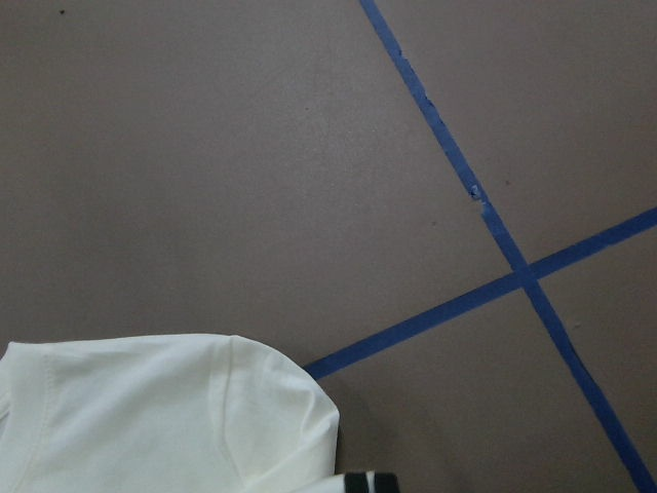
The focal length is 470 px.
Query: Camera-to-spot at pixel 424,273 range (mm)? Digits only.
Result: 288
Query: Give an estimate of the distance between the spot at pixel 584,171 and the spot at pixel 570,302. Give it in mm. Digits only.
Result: 88
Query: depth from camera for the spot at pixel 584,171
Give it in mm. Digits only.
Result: 304
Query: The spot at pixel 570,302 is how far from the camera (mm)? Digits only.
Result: 279
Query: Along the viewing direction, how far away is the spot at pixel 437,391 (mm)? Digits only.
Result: 267
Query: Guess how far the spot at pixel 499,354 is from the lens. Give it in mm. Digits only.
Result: 272
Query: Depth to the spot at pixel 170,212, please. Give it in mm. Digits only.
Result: 308
